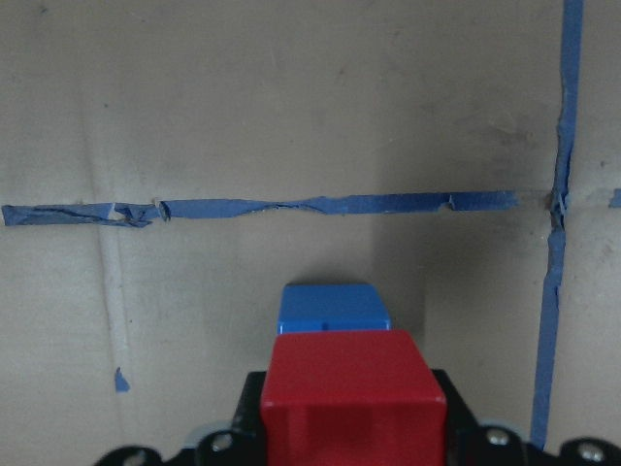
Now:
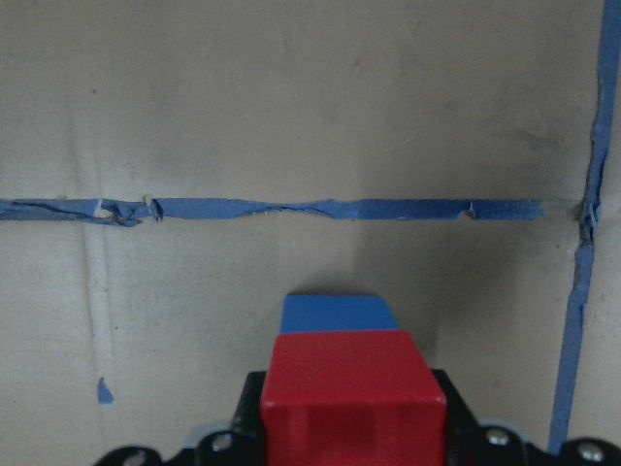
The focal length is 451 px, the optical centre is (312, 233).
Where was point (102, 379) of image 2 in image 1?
[118, 368]
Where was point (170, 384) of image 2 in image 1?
[181, 372]
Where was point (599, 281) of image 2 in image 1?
[572, 263]
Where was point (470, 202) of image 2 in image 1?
[449, 195]
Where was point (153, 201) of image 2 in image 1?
[161, 203]
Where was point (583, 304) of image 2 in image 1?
[558, 286]
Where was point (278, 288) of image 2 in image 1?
[278, 280]
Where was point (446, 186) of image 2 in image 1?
[427, 181]
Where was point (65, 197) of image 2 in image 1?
[81, 202]
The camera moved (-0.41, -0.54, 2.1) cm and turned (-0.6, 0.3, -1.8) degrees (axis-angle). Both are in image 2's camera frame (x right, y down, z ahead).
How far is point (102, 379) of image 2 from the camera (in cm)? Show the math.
Match in image 1: (118, 368)
Lens distortion: small
Corrected for the turn = (118, 368) rotated by (0.6, -0.3, 1.8) degrees = (112, 357)
Disparity in y = 357 - 379 = -22 px
Pixels from centre = 357 - 233 = 124 px
Depth = (focal length * move down - pixels from centre * move ahead) / disparity = (451 * (-0.54) - 124 * 2.1) / (-22) = (-243.54 - 260.4) / (-22) = -503.94 / (-22) = 22.9 cm
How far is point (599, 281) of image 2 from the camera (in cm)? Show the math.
Match in image 1: (572, 263)
Lens distortion: small
Corrected for the turn = (572, 263) rotated by (0.6, -0.3, 1.8) degrees = (568, 266)
Disparity in x = 568 - 599 = -31 px
Pixels from centre = 568 - 312 = 256 px
Depth = (focal length * move right - pixels from centre * move ahead) / disparity = (451 * (-0.41) - 256 * 2.1) / (-31) = (-184.91 - 537.6) / (-31) = -722.51 / (-31) = 23.3 cm
